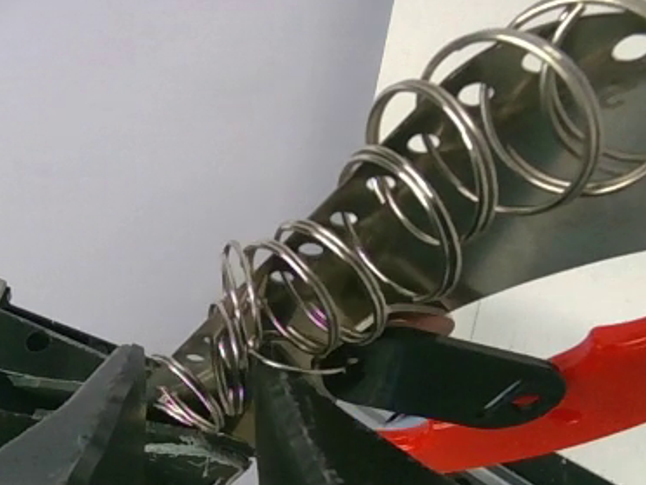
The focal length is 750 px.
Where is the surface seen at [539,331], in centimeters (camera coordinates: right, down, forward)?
(13.9, 5.9, 51.7)

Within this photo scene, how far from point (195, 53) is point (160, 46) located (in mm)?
34

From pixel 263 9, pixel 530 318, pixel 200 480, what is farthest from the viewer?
pixel 263 9

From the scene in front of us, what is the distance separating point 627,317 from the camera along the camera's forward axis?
0.461 metres

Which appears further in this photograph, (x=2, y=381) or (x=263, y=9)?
(x=263, y=9)

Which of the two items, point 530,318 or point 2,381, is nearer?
point 2,381

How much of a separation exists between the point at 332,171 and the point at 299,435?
2.237ft

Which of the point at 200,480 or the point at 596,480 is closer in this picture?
the point at 200,480

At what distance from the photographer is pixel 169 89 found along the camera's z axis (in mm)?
691

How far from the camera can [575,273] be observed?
501mm

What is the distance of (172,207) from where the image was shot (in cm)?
71.1

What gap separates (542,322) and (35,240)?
0.434m

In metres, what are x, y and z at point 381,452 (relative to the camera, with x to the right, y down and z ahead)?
(0.007, 0.025, 0.092)

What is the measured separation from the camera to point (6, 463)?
83 mm

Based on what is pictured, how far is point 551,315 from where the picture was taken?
512 mm

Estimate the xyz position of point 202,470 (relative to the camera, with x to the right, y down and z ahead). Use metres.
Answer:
(-0.030, 0.056, 0.179)

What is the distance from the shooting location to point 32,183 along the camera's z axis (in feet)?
2.138

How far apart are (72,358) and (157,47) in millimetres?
519

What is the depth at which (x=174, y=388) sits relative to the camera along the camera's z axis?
17.9cm

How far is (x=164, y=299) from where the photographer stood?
2.375ft

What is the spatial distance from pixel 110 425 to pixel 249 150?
2.128 ft

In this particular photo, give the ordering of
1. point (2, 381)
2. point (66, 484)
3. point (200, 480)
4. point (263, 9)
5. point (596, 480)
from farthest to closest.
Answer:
point (263, 9), point (596, 480), point (2, 381), point (200, 480), point (66, 484)

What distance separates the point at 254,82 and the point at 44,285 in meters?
0.279
